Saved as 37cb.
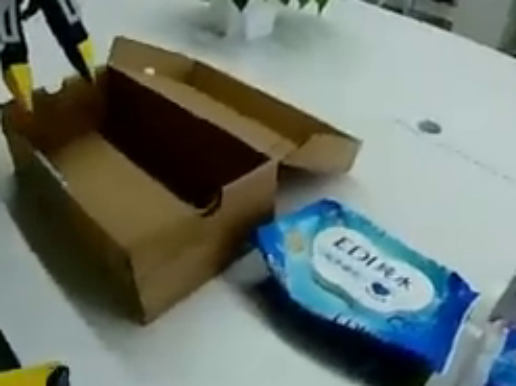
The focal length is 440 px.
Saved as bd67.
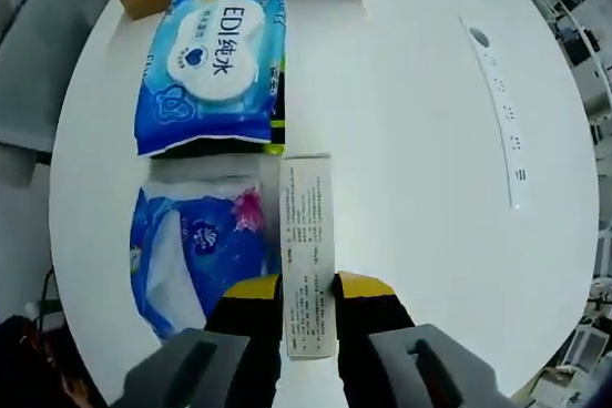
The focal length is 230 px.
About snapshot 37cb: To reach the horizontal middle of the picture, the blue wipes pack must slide left.
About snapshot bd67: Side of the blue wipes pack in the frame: left.
